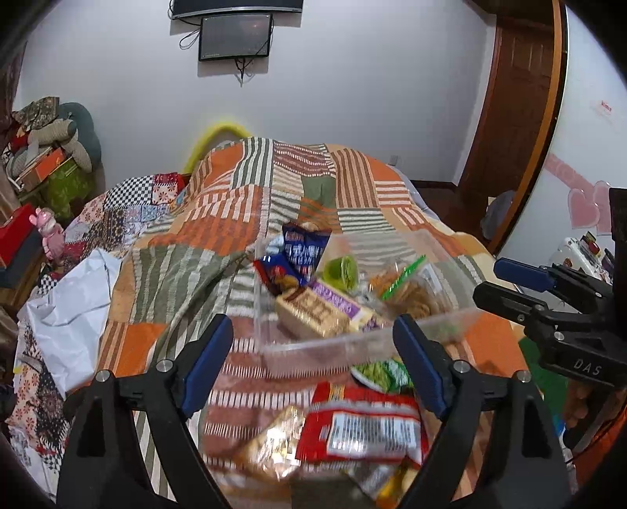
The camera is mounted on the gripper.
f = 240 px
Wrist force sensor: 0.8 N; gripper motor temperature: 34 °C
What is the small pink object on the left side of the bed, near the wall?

A pink toy figure

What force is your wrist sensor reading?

0.8 N

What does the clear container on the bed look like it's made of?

Clear plastic

What's nearer the camera in this picture, the pale packet at (270, 446) or pixel (175, 82)? Tell me briefly.

The pale packet at (270, 446) is closer.

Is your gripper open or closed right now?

The gripper is open.

